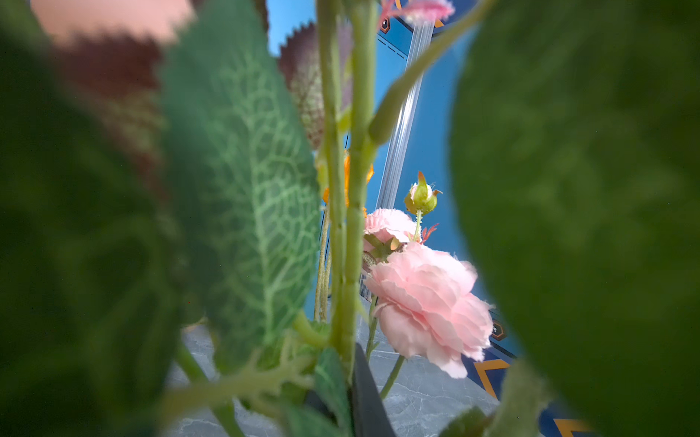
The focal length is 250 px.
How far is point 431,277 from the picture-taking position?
141 millimetres

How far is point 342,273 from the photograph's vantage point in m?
0.087

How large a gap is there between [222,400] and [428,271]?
0.360 feet

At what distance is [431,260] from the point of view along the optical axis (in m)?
0.151

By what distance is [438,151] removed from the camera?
0.751m

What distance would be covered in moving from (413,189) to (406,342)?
13.9 centimetres

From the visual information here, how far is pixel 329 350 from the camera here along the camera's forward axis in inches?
3.36

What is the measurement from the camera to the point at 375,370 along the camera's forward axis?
548 millimetres

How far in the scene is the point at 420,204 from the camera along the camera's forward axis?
0.784 ft

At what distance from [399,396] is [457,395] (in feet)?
0.444

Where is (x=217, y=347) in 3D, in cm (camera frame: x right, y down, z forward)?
(-3.9, 3.5, 7.2)

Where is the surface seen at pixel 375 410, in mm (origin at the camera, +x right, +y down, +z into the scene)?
(6, 46, 64)

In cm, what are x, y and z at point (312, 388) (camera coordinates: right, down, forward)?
(-1.1, 4.5, 7.1)

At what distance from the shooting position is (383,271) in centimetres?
15.6

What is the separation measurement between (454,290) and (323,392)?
9.4cm

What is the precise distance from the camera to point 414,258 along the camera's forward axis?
0.505 ft
